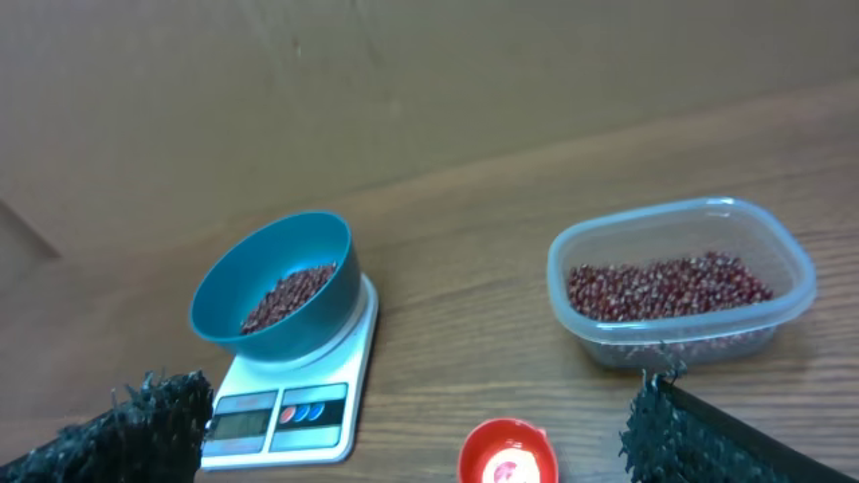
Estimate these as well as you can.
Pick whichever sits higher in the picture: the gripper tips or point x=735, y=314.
point x=735, y=314
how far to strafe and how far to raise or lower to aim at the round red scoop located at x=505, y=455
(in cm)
right by 5.3 centimeters, down by 18.5 centimeters
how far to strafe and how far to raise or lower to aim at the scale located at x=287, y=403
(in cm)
left by 12.5 centimeters, down by 22.5 centimeters
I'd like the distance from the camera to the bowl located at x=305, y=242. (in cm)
48.7 centimeters
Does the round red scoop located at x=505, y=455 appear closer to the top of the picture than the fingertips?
no
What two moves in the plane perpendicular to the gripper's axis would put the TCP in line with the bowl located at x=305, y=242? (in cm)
left by 13.7 centimeters, down by 13.4 centimeters
